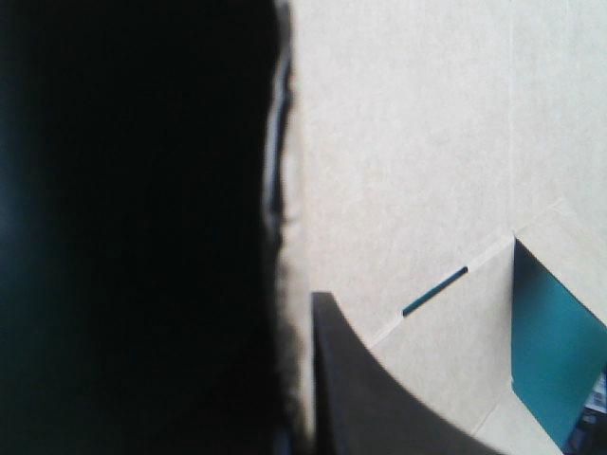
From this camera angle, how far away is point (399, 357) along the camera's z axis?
0.223 metres

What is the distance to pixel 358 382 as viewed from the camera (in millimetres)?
77

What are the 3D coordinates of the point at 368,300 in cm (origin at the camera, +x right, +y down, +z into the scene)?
(2.9, 4.1, 20.1)

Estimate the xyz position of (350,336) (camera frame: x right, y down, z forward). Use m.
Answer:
(0.010, 0.026, 0.093)

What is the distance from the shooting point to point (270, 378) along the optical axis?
78 millimetres

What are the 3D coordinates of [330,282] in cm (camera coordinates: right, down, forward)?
(1.2, 3.0, 18.1)

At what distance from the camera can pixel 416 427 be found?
64 mm

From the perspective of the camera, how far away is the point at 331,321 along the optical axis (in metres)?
0.099

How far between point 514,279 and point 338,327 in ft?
0.842

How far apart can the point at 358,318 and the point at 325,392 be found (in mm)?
126

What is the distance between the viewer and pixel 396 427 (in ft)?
0.208

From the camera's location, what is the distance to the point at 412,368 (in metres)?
0.233

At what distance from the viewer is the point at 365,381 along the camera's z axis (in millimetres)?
77

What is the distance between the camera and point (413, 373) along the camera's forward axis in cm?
23.4

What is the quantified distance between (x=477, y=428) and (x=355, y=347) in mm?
256
